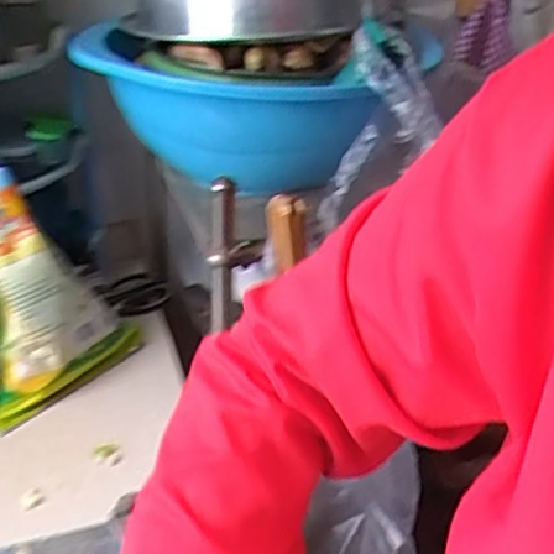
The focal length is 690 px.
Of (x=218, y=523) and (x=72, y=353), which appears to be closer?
(x=218, y=523)

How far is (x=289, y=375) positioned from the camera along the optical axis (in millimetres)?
331

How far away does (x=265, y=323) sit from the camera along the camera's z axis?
33.4cm

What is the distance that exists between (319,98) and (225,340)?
315mm

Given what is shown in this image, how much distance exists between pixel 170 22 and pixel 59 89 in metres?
0.241

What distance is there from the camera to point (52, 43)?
80.4 centimetres

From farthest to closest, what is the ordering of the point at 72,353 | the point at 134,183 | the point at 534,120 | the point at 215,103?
the point at 134,183 > the point at 72,353 > the point at 215,103 > the point at 534,120

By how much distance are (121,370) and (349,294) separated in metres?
0.531

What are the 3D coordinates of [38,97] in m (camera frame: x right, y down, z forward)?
(-0.290, -0.219, 0.838)

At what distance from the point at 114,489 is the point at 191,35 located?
0.429m

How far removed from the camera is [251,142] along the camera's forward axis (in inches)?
24.58

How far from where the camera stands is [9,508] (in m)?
0.611

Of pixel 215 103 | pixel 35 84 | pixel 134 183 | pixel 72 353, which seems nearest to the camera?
pixel 215 103

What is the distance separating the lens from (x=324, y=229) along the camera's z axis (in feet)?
2.138

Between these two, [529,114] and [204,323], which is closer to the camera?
[529,114]

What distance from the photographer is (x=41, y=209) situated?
85.6 centimetres

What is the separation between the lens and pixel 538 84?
23.5cm

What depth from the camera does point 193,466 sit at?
323 mm

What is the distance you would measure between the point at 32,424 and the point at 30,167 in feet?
0.924

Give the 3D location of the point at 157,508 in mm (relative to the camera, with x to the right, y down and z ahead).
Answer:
(-55, 106, 319)

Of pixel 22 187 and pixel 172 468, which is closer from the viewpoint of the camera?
pixel 172 468

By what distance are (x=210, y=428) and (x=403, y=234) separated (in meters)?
0.131

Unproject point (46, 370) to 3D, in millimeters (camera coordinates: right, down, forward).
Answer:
(-237, 96, 713)
